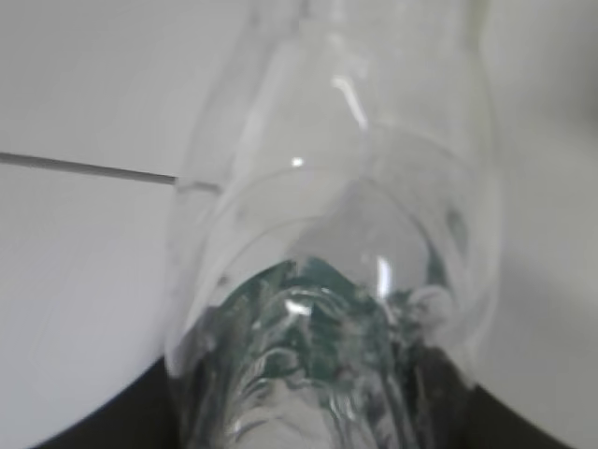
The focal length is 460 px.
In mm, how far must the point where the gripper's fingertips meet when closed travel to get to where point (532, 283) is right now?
148

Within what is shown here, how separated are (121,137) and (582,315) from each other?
30.6 cm

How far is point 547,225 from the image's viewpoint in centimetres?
22.0

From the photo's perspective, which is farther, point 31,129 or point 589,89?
point 31,129

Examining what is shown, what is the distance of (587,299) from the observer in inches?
8.01

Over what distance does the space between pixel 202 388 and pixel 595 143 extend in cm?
20.4

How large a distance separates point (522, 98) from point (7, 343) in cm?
39.8

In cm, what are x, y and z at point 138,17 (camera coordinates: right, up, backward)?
(-10.8, 13.0, -31.3)

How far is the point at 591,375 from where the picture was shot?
19.9cm

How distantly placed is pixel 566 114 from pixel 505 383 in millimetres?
132

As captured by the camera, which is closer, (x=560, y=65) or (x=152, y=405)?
(x=152, y=405)

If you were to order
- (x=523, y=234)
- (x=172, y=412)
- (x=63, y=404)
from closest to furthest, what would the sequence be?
(x=172, y=412)
(x=523, y=234)
(x=63, y=404)

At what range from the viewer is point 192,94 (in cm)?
36.1

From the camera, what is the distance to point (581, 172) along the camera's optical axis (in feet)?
0.693

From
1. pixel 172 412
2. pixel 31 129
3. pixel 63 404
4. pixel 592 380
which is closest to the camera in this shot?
pixel 172 412

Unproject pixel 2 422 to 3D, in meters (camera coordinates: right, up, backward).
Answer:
(-0.254, -0.182, -0.395)

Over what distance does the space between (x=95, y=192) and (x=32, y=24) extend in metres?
0.120

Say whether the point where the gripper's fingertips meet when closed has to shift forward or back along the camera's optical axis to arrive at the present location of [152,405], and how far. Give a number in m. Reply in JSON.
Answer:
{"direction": "back", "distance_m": 0.046}

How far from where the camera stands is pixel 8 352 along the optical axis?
36.6cm

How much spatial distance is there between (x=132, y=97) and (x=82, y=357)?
0.787 feet

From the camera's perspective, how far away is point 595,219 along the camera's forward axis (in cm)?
20.5

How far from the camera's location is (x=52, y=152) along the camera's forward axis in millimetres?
315

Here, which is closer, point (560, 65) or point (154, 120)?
point (560, 65)

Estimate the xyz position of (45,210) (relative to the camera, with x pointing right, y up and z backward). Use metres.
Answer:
(-0.180, -0.001, -0.329)

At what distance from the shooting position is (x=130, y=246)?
390 millimetres

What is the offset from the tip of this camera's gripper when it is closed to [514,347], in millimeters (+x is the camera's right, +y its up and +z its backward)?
(102, -35, -103)

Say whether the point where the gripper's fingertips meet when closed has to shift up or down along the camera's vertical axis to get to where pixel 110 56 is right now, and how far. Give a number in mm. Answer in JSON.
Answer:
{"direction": "up", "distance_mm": 134}
